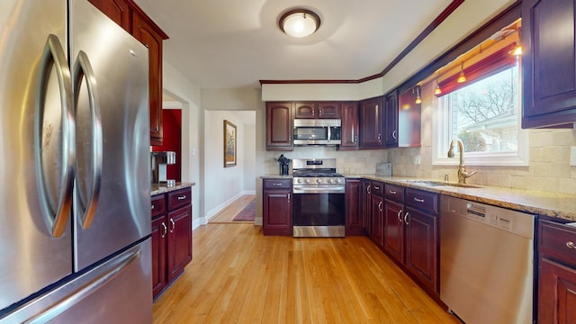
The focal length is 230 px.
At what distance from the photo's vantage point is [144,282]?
1.17m

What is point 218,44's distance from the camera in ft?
8.45

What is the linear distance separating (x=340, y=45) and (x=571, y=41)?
181 cm

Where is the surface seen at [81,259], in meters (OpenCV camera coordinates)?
(-0.73, 0.34, 0.82)

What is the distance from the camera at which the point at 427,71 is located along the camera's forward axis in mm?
2475

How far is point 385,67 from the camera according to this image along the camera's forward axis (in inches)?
125

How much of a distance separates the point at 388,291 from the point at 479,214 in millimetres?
1027

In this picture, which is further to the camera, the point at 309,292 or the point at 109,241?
the point at 309,292

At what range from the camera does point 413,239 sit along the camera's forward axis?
2.11 m

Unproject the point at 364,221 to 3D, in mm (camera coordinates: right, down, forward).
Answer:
(1096, 852, 3312)

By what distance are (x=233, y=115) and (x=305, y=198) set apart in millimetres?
3837

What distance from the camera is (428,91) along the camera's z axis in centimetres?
290

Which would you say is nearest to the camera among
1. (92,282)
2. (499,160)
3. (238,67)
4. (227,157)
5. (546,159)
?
(92,282)

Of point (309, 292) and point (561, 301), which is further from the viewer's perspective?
point (309, 292)

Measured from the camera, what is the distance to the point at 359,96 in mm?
3691

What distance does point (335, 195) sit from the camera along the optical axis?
3381 millimetres

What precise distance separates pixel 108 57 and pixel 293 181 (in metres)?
2.66

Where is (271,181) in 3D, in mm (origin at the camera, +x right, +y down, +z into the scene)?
(-244, 284, 3410)

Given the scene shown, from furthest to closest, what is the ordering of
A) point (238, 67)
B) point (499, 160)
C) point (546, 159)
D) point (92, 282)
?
point (238, 67) > point (499, 160) > point (546, 159) > point (92, 282)

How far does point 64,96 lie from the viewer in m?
0.68

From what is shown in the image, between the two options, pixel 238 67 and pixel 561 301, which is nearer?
pixel 561 301

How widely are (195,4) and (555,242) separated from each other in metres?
2.70

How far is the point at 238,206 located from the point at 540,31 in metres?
5.41
